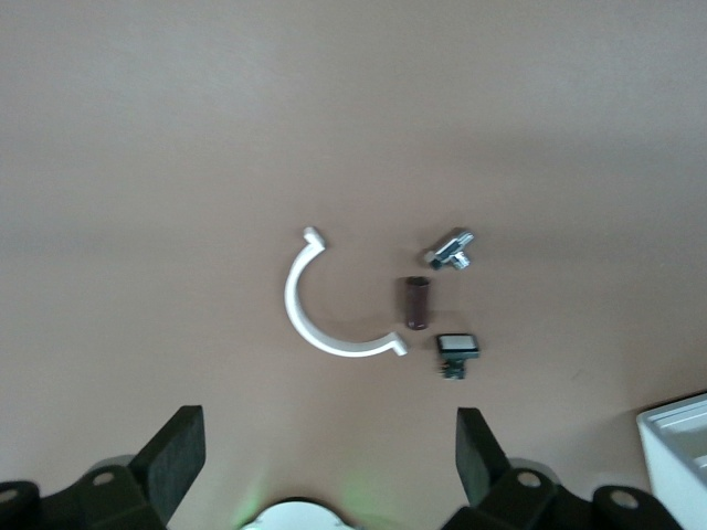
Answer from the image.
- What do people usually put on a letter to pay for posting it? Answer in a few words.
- A postage stamp
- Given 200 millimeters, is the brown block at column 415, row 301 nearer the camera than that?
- no
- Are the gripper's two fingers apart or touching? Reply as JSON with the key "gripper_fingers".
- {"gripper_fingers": "apart"}
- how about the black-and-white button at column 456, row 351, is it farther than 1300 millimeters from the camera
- no
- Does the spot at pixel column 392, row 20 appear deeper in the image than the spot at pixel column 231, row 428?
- no
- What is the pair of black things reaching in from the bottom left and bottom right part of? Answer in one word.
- Gripper
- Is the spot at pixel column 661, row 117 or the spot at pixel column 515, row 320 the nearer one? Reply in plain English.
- I'd say the spot at pixel column 661, row 117.
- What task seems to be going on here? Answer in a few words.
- Picking up small parts
